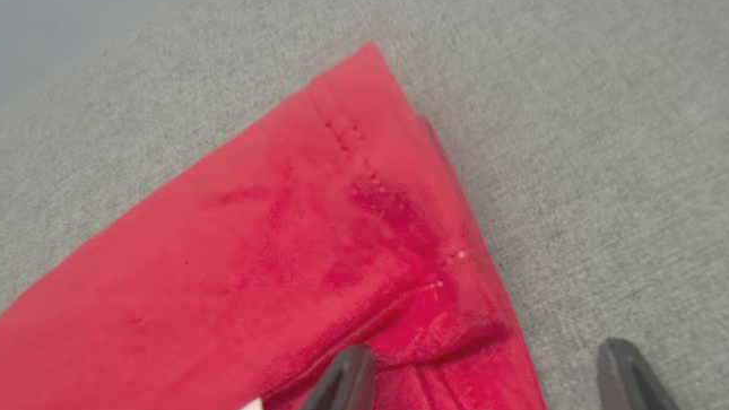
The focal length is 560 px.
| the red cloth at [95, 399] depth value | 6 inches. |
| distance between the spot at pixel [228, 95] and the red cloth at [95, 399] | 4 inches. |
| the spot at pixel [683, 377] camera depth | 3 inches. |
